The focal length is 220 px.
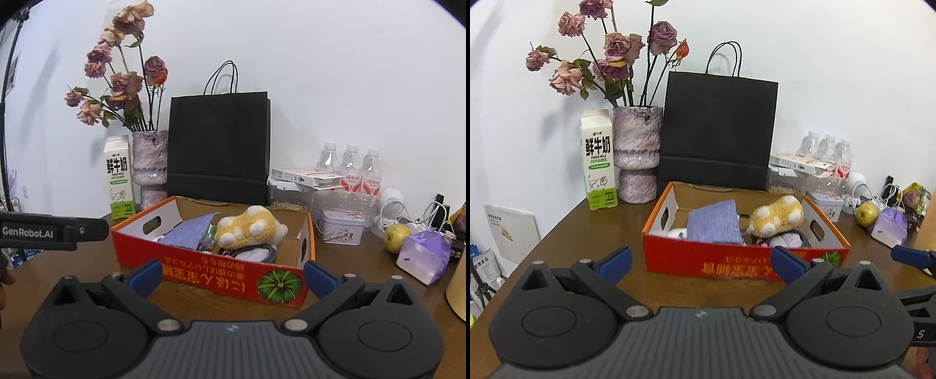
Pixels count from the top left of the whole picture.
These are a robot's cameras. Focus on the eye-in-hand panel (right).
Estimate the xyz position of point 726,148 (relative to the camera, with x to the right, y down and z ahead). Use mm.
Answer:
(57, -104, 484)

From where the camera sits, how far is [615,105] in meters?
0.451

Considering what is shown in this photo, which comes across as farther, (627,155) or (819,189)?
(819,189)

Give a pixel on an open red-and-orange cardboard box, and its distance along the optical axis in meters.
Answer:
(732, 261), 0.295 meters

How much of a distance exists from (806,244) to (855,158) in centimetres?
46.6

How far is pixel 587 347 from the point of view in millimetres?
39

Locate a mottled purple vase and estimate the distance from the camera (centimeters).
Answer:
(637,155), 47.7 centimeters

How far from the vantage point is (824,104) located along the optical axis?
1.761 ft

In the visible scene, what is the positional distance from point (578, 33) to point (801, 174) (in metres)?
0.629

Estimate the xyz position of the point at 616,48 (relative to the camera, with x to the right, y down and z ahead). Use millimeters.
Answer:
(-157, -266, 310)

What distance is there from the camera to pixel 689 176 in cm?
50.6

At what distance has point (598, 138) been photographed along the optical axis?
430 millimetres

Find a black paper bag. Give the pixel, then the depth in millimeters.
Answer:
(718, 131), 472 millimeters

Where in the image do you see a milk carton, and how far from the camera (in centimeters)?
[598, 161], 44.7 centimeters

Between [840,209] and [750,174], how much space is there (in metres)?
0.284

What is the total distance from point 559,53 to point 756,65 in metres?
0.617

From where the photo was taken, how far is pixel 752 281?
0.312 metres

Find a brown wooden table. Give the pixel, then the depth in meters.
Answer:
(592, 230), 0.402 meters

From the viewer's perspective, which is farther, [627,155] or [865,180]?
[865,180]

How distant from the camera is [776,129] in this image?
0.573 m

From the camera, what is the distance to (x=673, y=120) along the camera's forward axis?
0.466 metres

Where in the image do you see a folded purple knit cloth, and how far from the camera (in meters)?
(713, 225), 0.374 meters

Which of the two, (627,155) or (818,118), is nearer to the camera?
(627,155)
